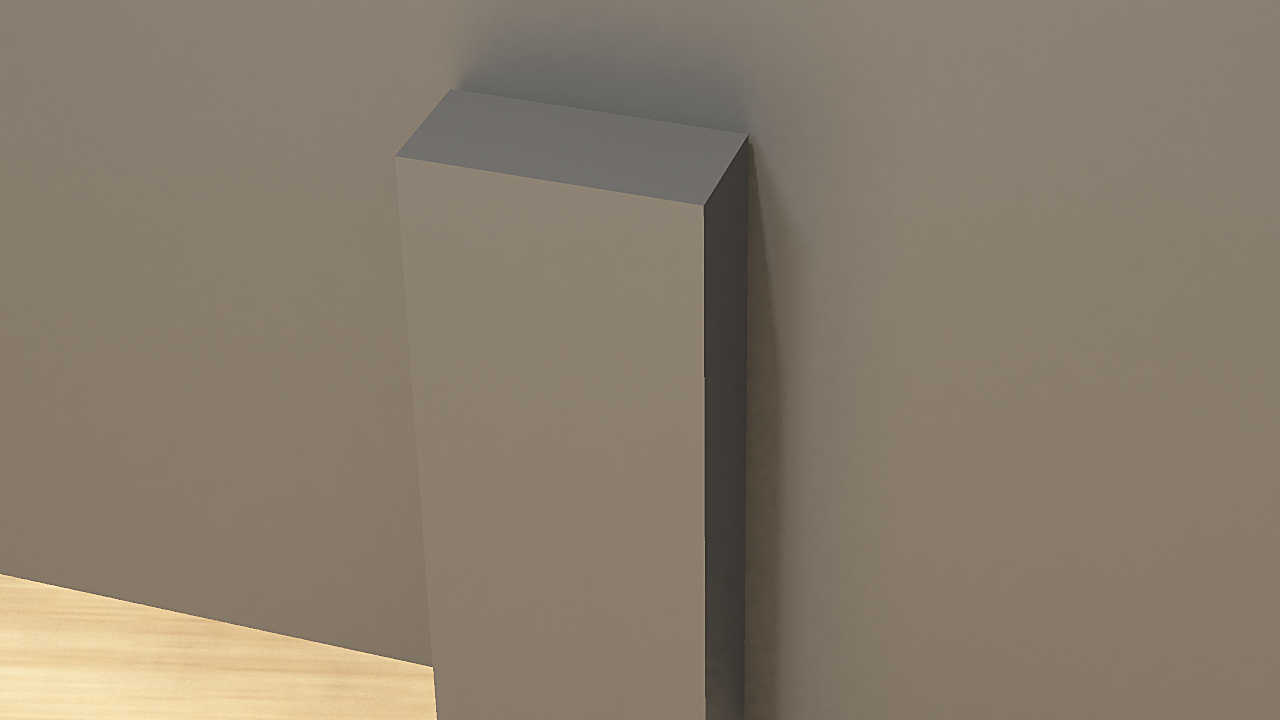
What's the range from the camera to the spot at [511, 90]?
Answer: 487 millimetres
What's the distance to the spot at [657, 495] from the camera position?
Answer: 491 millimetres
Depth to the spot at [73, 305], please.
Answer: 549 millimetres
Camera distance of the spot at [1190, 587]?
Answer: 496 millimetres
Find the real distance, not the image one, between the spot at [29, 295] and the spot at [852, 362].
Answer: 170 millimetres
